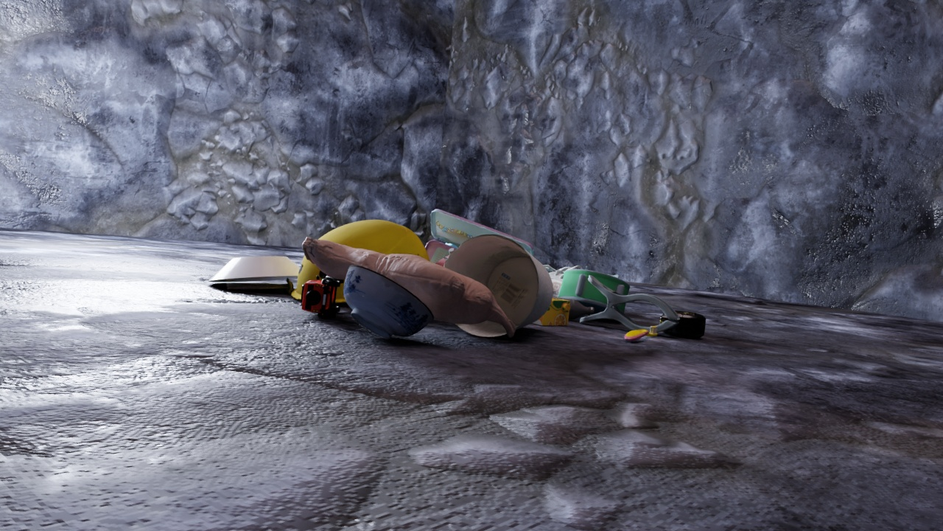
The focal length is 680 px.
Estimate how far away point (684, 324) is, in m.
1.086
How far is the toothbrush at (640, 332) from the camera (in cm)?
100.9
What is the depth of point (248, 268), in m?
1.167
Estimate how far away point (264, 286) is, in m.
1.109
